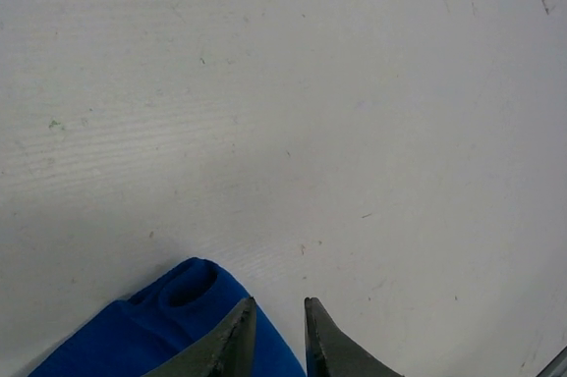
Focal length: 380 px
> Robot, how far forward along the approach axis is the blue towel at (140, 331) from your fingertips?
1.6 cm
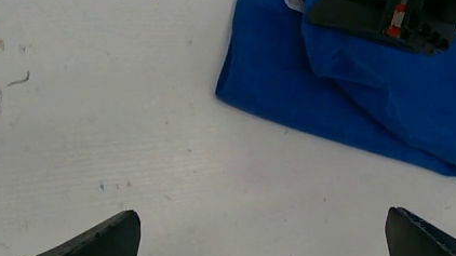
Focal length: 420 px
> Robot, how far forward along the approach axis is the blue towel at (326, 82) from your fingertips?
22.3 cm
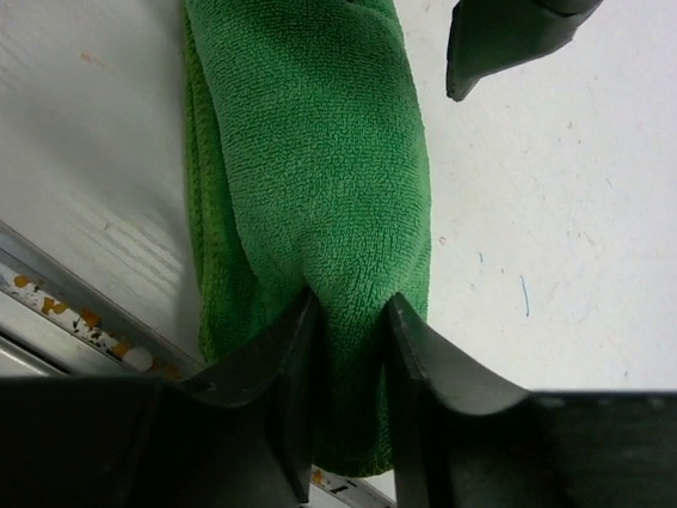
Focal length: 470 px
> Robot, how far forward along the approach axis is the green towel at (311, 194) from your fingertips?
1.4 cm
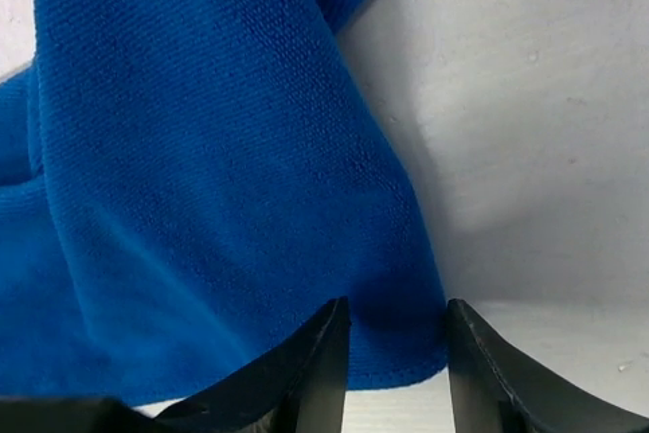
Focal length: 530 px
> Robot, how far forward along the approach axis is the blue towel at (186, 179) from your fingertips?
2.9 cm
